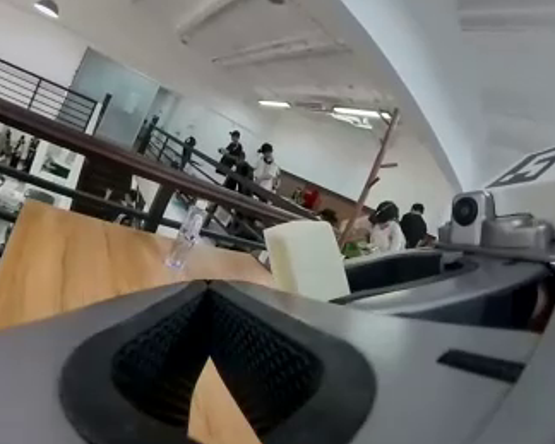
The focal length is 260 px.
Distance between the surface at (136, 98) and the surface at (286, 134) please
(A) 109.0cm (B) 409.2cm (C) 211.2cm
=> B
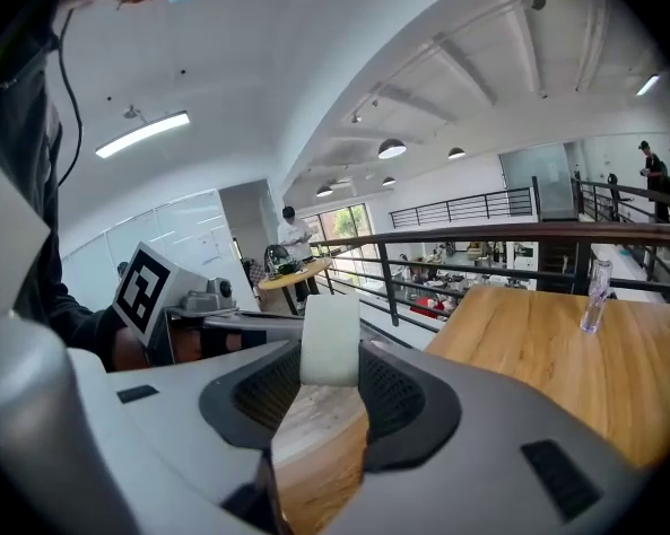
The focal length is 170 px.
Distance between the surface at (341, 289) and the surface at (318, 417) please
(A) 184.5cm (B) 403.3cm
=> A
